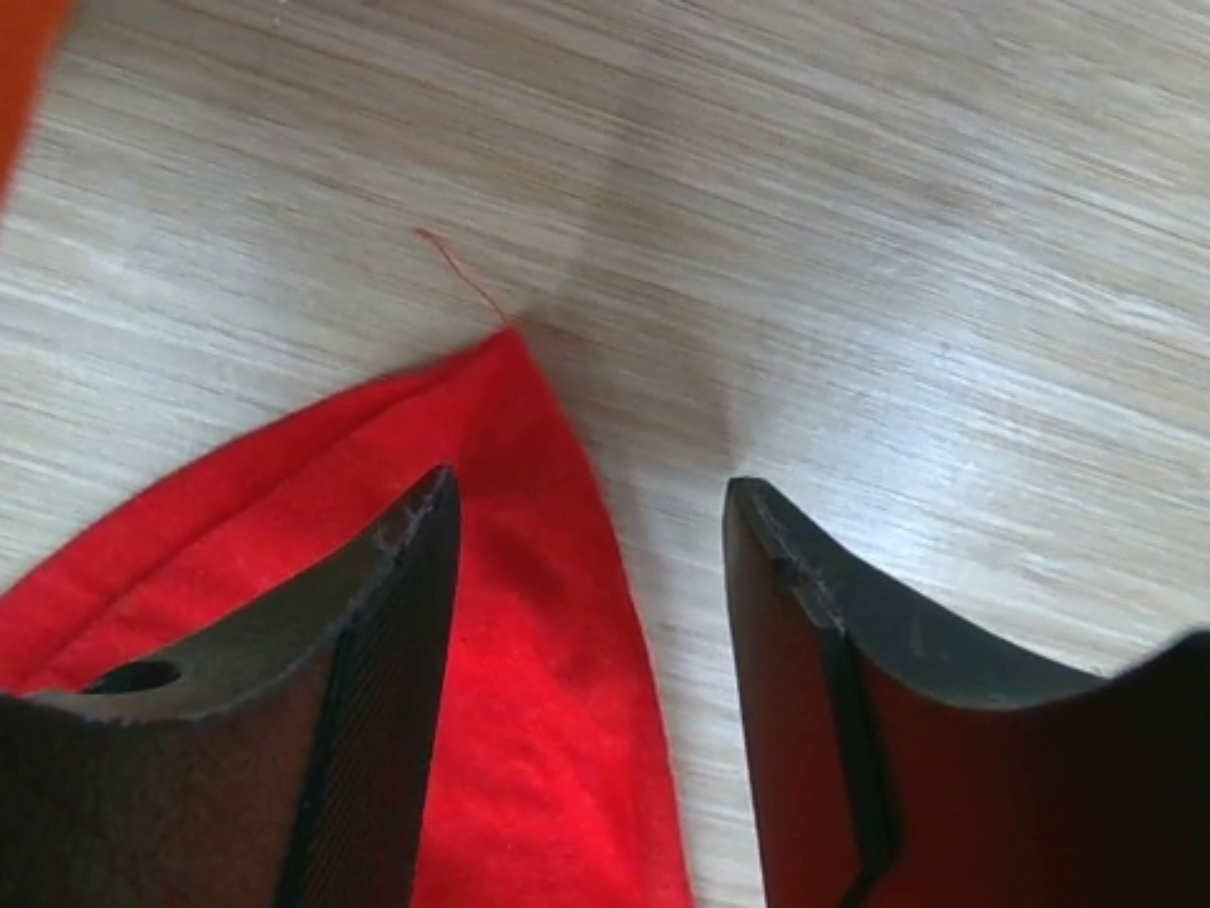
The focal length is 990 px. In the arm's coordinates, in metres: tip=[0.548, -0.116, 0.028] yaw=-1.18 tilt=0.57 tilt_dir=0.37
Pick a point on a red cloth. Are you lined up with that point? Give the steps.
Red cloth: pixel (549, 861)
Going straight down, the gripper lands at: (598, 474)
Gap right in the picture: about -0.009 m
Gap up in the picture: about -0.080 m
Picture right, in the arm's axes = (cos(yaw), sin(yaw)) = (cos(-1.18), sin(-1.18)) = (0.381, -0.925)
Picture up, in the arm's axes = (-sin(yaw), cos(yaw)) = (0.925, 0.381)
Move = gap right * picture right + gap up * picture up = -0.009 * (0.381, -0.925) + (-0.080) * (0.925, 0.381) = (-0.077, -0.022) m
New position = tip + move = (0.548, -0.116) + (-0.077, -0.022) = (0.471, -0.138) m
Length of the move = sqrt((-0.077)^2 + (-0.022)^2) = 0.080 m
Lined up (within 0.02 m)? 0.080 >= 0.02, so no
